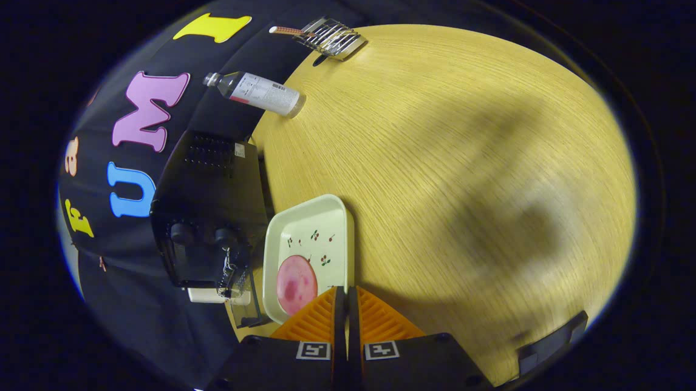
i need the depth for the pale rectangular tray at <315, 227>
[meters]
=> 0.211 m.
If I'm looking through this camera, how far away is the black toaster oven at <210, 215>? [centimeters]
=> 21.2 cm.
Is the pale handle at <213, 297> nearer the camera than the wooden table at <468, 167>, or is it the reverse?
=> The wooden table.
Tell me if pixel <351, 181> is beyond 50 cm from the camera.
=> Nope.
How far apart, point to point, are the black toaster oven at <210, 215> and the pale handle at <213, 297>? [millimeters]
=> 594 mm.
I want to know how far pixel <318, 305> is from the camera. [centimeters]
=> 10.6 cm.
